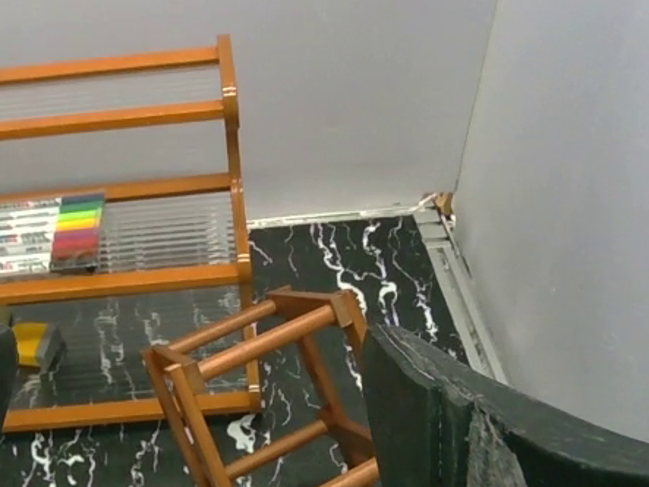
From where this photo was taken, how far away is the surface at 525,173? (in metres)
0.652 m
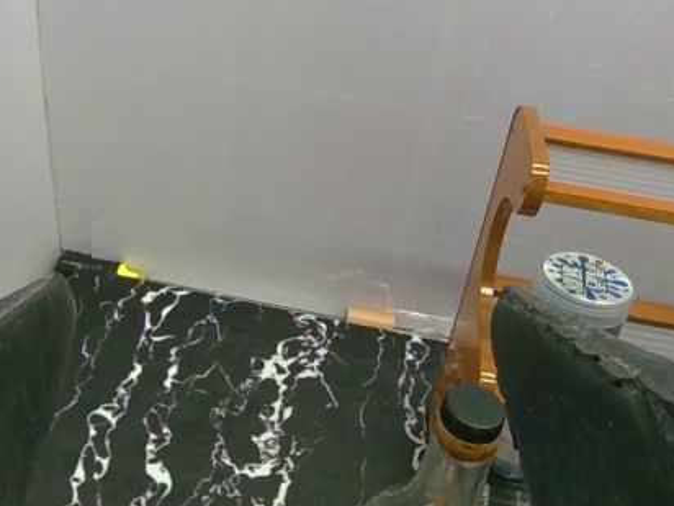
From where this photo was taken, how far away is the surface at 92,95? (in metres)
0.685 m
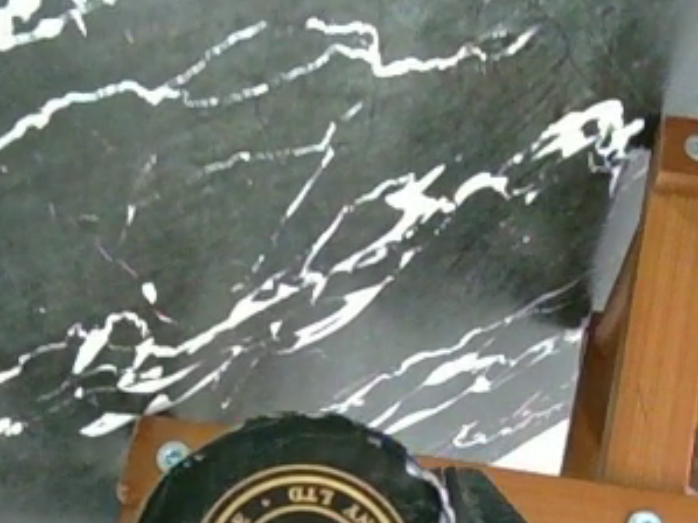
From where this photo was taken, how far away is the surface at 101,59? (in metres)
0.145 m
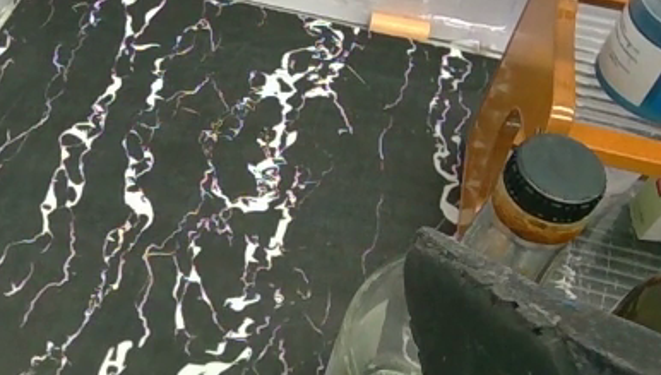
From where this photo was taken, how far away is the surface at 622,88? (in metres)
0.401 m
